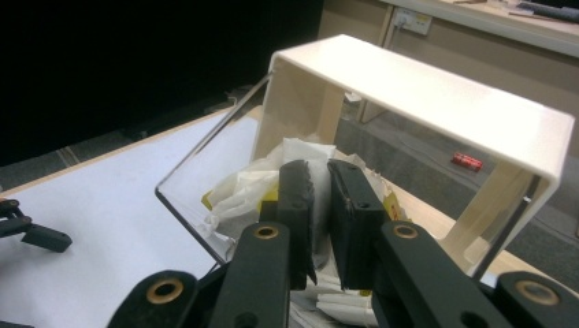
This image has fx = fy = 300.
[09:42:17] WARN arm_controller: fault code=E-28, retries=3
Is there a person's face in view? No, there is no face in view.
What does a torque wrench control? How tightly a fastener is turned
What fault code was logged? The logged fault code was E-28.
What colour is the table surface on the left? White or pale grey
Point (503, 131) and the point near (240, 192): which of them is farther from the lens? The point near (240, 192).
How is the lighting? Rather dim
